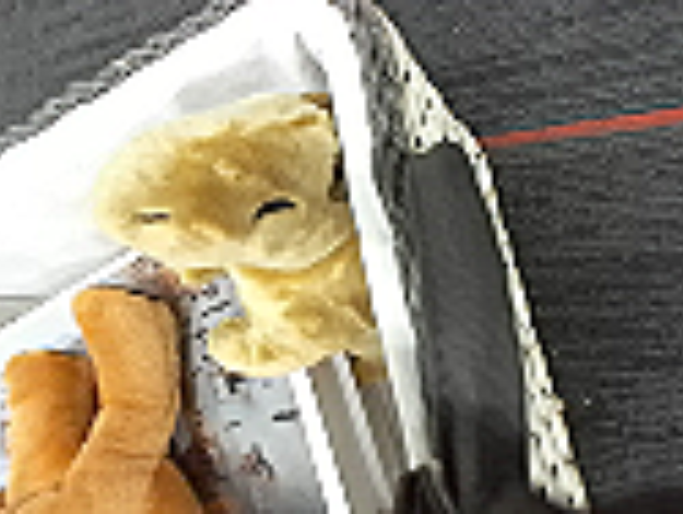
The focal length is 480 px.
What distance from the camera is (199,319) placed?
0.242m

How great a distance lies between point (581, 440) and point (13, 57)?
0.669 meters

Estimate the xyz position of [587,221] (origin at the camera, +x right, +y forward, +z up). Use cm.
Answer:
(13.9, 26.1, 2.0)

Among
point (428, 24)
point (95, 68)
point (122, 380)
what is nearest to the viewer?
point (122, 380)

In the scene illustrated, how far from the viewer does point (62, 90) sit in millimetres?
510

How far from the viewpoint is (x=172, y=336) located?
0.787 feet

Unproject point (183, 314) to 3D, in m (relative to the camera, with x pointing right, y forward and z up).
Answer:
(-0.079, 0.247, -0.029)

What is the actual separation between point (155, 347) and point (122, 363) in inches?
0.60

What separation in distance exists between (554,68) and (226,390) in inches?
10.19

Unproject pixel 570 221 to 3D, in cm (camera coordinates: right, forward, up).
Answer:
(13.2, 26.5, 2.0)

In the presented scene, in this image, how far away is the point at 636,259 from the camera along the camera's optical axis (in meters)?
0.247

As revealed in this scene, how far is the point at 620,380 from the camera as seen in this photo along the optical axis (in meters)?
0.246

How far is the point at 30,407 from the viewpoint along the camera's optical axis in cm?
23.8

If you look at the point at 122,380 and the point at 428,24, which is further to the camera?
the point at 428,24

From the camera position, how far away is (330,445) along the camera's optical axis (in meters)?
0.205

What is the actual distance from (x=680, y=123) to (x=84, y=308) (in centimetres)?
31.7

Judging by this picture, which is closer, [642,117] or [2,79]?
[642,117]

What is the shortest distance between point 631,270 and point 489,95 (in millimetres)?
135

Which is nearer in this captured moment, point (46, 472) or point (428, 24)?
point (46, 472)

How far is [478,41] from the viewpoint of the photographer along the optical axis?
301 mm

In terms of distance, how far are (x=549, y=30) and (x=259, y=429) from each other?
28.0 centimetres

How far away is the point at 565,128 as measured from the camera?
27.1 centimetres

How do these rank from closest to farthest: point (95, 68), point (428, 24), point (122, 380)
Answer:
1. point (122, 380)
2. point (428, 24)
3. point (95, 68)
